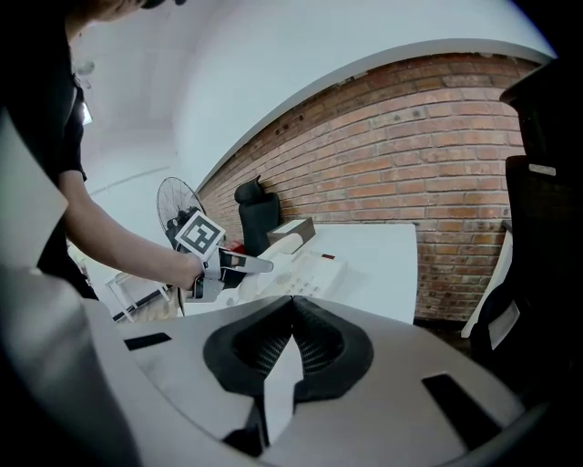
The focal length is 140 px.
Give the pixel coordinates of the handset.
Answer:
[284, 240]

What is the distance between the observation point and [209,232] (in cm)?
22.0

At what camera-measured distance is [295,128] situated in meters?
0.690

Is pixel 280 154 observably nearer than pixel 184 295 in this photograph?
No

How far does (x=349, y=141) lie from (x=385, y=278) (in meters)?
0.595

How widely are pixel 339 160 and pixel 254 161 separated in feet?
2.273

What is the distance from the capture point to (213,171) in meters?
1.366

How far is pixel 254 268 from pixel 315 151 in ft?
2.241

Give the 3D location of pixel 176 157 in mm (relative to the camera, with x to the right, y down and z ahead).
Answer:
(-2337, -1463, 2081)

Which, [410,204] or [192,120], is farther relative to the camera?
[192,120]

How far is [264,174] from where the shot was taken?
1002 millimetres

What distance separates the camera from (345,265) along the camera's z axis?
0.312 meters

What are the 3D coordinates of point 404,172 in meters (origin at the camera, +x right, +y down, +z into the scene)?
(0.472, -0.242, 0.461)

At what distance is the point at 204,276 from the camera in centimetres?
21.5

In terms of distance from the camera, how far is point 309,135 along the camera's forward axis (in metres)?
0.663

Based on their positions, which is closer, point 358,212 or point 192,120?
point 358,212

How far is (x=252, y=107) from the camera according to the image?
0.650m

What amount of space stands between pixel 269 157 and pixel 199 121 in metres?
1.122
